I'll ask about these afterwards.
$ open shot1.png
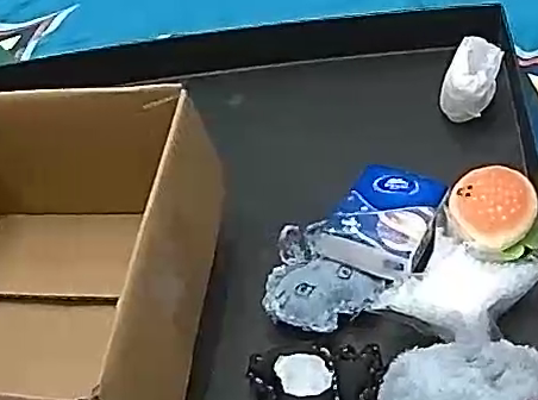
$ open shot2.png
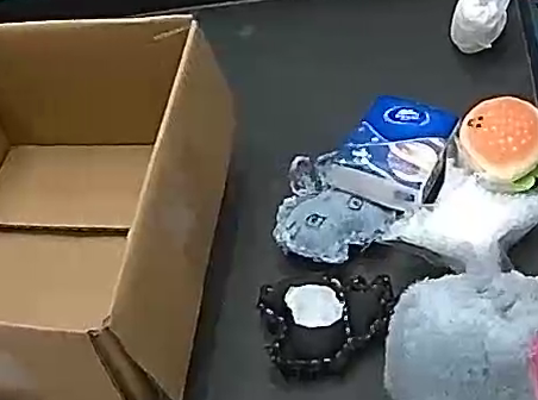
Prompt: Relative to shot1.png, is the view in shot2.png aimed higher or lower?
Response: lower

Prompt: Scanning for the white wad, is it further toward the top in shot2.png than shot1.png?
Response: yes

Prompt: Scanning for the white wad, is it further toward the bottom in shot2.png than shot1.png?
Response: no

